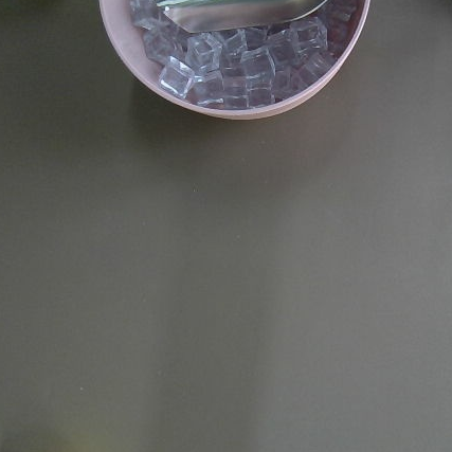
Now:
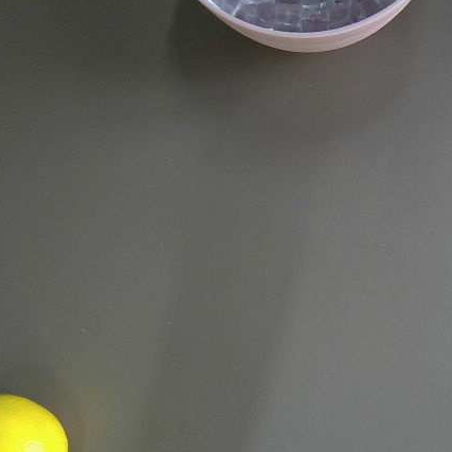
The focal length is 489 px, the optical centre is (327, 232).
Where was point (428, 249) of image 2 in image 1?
[386, 278]
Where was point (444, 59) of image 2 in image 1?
[382, 105]
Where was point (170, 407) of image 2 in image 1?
[169, 449]
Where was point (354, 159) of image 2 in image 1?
[311, 204]
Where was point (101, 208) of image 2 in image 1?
[84, 274]
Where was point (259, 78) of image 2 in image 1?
[217, 140]
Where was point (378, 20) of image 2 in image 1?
[316, 88]
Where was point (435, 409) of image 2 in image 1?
[409, 422]
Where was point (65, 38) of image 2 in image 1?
[33, 121]
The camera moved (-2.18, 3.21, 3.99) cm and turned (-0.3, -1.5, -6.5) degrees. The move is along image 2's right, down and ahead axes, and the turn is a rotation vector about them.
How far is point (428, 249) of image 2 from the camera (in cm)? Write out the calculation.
Same point in image 1: (386, 278)
Lens distortion: small
Corrected for the turn = (386, 278) rotated by (0.3, 1.5, 6.5) degrees = (394, 283)
Disparity in x = 394 - 428 = -34 px
Pixels from centre = 394 - 327 = 67 px
Depth = (focal length × move right - pixels from centre × move ahead) / disparity = (489 × (-2.18) - 67 × 3.99) / (-34) = (-1066.02 - 267.33) / (-34) = -1333.35 / (-34) = 39.2 cm
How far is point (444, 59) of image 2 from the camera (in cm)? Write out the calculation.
Same point in image 1: (382, 105)
Lens distortion: small
Corrected for the turn = (382, 105) rotated by (0.3, 1.5, 6.5) degrees = (409, 110)
Disparity in y = 110 - 59 = 51 px
Pixels from centre = 110 - 232 = -122 px
Depth = (focal length × move down - pixels from centre × move ahead) / disparity = (489 × 3.21 - (-122) × 3.99) / 51 = (1569.69 - (-486.78)) / 51 = 2056.47 / 51 = 40.3 cm
